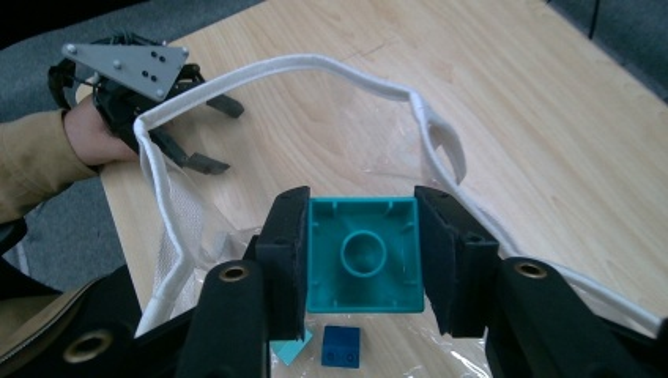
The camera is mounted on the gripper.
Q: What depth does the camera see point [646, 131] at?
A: 0.372 meters.
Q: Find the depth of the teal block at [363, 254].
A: 0.092 meters.
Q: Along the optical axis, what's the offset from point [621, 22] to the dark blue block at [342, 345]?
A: -0.938 meters.
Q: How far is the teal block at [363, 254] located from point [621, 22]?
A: 1.646 meters.
